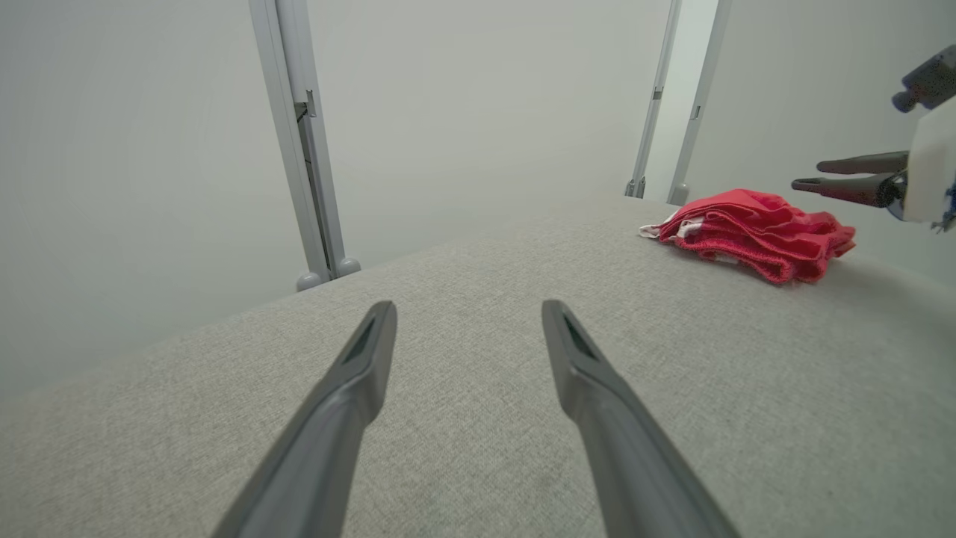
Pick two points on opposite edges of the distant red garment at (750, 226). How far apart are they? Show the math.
Real size ≈ 6.5 cm
Opposite edges: (738, 263), (762, 193)
Apparent size = √((762 − 738)² + (263 − 193)²) = 74 px
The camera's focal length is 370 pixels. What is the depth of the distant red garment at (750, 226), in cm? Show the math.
Depth = focal length × real size / apparent size = 370 × 6.5 / 74 = 32.5 cm
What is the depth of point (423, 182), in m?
0.680
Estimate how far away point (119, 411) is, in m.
0.188
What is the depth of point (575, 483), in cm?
15.1
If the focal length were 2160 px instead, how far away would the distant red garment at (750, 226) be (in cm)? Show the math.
Depth = focal length × real size / apparent size = 2160 × 6.5 / 74 = 189.7 cm
